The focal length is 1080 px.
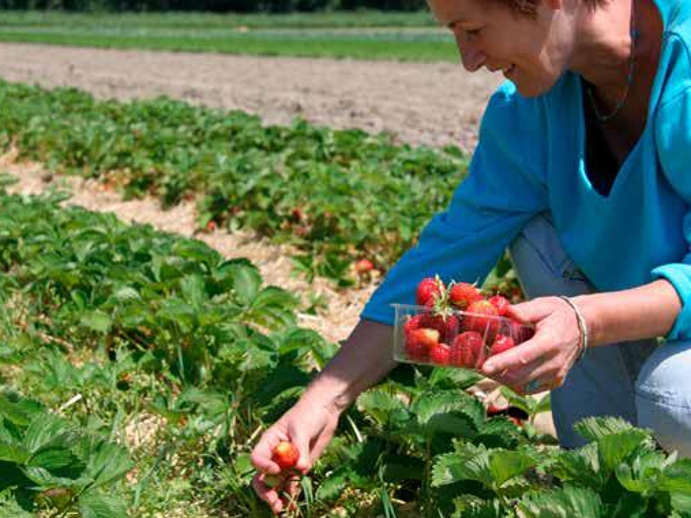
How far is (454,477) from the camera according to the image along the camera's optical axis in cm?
220

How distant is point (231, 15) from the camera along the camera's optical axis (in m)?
77.6

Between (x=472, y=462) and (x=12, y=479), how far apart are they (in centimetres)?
94

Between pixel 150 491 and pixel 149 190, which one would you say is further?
pixel 149 190

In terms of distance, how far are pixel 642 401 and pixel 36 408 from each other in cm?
137

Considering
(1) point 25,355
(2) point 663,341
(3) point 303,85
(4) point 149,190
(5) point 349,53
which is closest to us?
(2) point 663,341

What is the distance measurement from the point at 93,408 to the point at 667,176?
6.22 ft

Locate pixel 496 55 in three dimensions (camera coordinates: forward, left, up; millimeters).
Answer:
(2373, -332, 447)

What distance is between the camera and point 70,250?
14.7 feet

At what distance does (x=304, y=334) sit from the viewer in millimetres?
3292

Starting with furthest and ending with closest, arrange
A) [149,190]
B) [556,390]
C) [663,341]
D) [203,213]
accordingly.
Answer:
1. [149,190]
2. [203,213]
3. [556,390]
4. [663,341]

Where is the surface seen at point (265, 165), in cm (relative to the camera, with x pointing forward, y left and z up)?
(683, 51, 59)

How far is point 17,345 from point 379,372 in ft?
5.17

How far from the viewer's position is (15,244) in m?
5.14

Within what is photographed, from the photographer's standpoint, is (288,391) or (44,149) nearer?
(288,391)

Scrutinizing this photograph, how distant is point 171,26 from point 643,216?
65707 mm

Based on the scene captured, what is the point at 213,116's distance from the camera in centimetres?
959

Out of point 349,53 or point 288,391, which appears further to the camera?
point 349,53

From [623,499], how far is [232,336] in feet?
5.69

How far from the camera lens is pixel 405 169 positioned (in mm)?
6975

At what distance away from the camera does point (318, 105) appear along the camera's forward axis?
15727mm

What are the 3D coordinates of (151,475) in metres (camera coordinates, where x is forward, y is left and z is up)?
(2.94, 0.53, -0.59)

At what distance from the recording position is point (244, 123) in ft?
29.6
